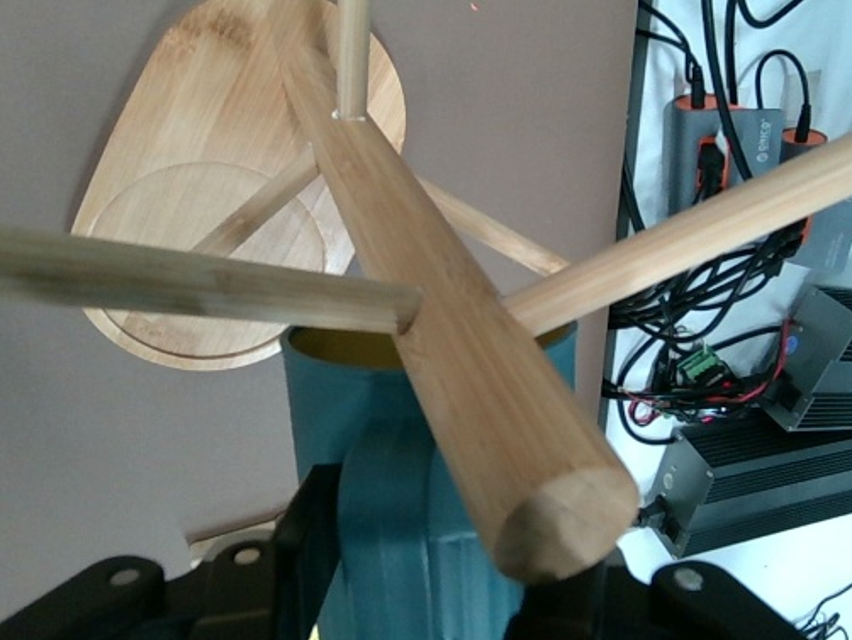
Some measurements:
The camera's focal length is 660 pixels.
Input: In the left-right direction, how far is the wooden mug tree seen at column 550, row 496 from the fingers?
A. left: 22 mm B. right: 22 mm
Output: B
